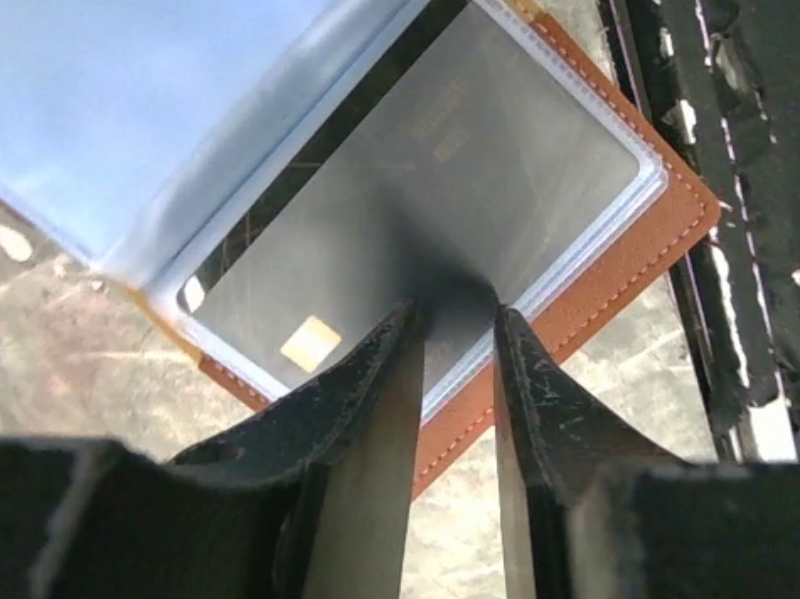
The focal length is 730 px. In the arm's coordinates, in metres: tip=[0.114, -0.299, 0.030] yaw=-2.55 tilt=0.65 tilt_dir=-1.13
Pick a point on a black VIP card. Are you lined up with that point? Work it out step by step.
Black VIP card: at (457, 172)
Going straight down, the gripper lands at: (457, 316)
Error right in the image ~ 0.000 m
Error up in the image ~ 0.030 m
Image right, in the arm's axes = (cos(yaw), sin(yaw)) = (cos(-2.55), sin(-2.55)) = (-0.830, -0.558)
Image up, in the arm's axes = (-sin(yaw), cos(yaw)) = (0.558, -0.830)
Move = error right * image right + error up * image up = 0.000 * (-0.830, -0.558) + 0.030 * (0.558, -0.830) = (0.017, -0.025) m
Target = tip + move = (0.114, -0.299) + (0.017, -0.025) = (0.131, -0.324) m
Distance to move = sqrt(0.017**2 + (-0.025)**2) = 0.030 m
Lined up (within 0.02 m)? 0.030 >= 0.02, so no
